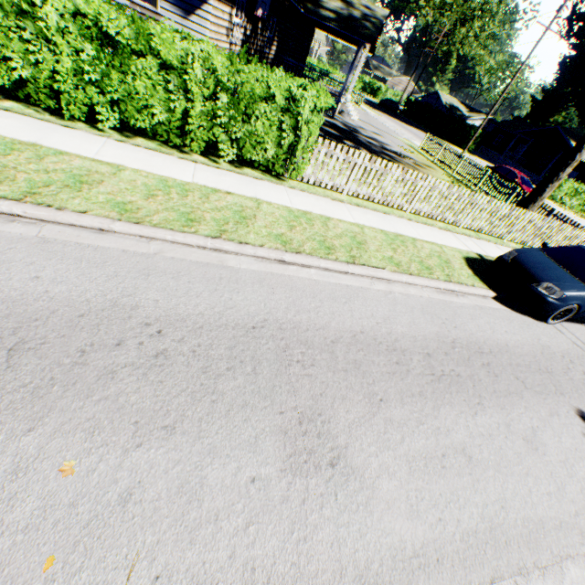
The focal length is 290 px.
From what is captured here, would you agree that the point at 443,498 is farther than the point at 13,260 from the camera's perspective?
No

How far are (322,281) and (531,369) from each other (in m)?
4.23

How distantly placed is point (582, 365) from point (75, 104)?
40.1ft

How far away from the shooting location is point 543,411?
4.62 m

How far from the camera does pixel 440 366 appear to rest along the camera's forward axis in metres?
4.59

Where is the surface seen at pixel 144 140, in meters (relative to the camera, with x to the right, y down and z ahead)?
(-3.56, -3.67, 7.05)

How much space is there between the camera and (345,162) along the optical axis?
8383 millimetres

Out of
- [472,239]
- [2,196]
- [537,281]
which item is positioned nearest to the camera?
[2,196]

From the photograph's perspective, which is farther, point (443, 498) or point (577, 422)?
point (577, 422)

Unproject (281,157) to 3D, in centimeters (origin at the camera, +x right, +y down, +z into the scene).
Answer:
(-30, -348, 756)

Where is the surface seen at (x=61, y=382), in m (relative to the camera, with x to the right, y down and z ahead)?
(-2.06, 0.80, 2.61)

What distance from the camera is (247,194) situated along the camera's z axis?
21.5ft

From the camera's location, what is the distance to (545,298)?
21.9 feet

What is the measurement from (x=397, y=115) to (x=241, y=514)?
58.2m

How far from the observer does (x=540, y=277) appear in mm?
6828

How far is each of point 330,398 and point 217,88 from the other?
7037mm

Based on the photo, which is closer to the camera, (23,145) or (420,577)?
(420,577)

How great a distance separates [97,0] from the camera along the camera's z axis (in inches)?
227

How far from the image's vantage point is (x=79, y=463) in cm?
224

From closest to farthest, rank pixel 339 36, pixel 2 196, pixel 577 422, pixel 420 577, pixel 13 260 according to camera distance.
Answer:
pixel 420 577 < pixel 13 260 < pixel 2 196 < pixel 577 422 < pixel 339 36

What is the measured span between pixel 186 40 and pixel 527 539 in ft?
33.1

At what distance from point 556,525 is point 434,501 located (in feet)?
5.16

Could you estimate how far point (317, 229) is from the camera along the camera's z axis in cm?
643
